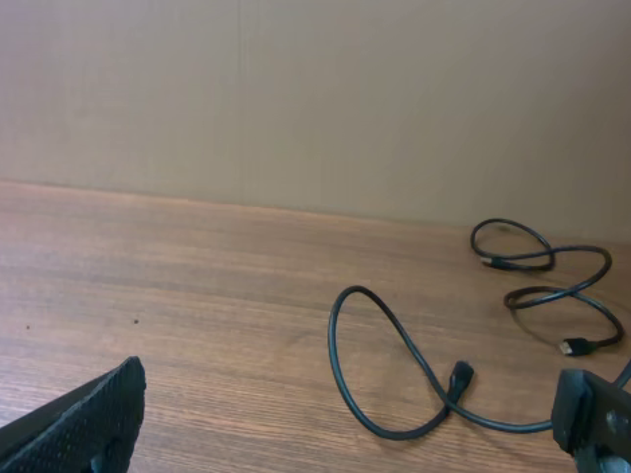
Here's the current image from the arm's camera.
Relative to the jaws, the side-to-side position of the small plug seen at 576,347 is 7.8 inches to the right.
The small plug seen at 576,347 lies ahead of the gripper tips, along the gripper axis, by 9.5 inches.
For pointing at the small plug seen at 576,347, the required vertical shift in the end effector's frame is down.
